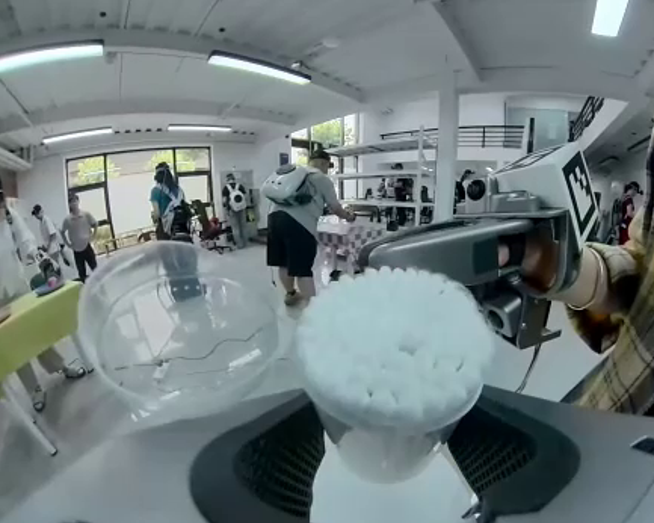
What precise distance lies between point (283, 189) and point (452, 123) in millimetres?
2457

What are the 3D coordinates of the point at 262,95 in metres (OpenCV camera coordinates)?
(-1.248, -2.871, 3.619)

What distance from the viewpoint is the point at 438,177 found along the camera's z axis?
2793mm

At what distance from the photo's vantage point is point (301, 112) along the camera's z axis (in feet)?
14.920

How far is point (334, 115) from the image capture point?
4.251m

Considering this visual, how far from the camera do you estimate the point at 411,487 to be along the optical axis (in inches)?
10.89

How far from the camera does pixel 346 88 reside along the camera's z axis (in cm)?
322.0

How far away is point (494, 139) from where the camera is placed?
6360mm

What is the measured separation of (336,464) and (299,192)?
71.59 inches

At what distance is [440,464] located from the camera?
0.991ft

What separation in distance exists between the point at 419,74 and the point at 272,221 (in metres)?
2.924

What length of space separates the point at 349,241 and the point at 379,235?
18.88 inches

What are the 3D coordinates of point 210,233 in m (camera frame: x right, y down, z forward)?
(-2.493, -0.603, 4.836)

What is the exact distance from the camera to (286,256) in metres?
2.186

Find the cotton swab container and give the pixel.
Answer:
[385, 445]
